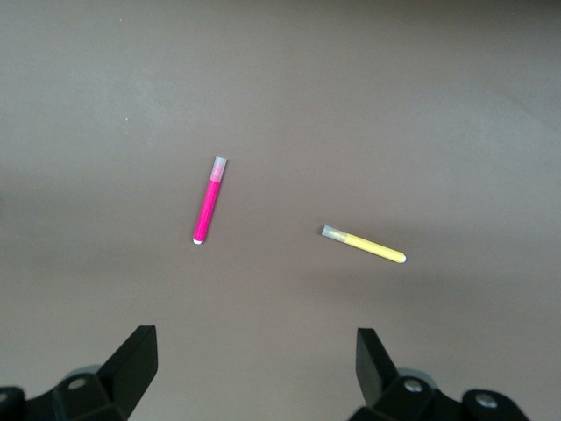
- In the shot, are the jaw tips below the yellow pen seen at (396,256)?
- Yes
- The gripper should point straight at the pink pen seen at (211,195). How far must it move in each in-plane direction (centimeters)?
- Left 8.9 centimeters; up 4.5 centimeters
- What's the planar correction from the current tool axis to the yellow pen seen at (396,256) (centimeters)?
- Right 18.5 centimeters; down 4.7 centimeters
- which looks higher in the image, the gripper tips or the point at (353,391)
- The gripper tips
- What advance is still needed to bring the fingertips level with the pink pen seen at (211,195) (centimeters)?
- 33.7 centimeters
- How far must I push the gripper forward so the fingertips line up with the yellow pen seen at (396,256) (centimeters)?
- 33.9 centimeters
